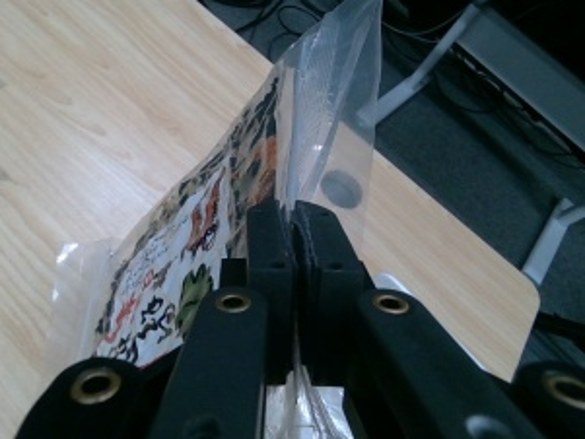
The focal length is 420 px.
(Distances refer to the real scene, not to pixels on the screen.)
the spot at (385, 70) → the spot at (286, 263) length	168.2 cm
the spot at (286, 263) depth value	8.2 cm
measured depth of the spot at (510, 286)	49.5 cm
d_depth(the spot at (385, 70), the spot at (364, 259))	118.8 cm
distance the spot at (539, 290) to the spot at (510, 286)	103.3 cm
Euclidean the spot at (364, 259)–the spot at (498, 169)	134.2 cm
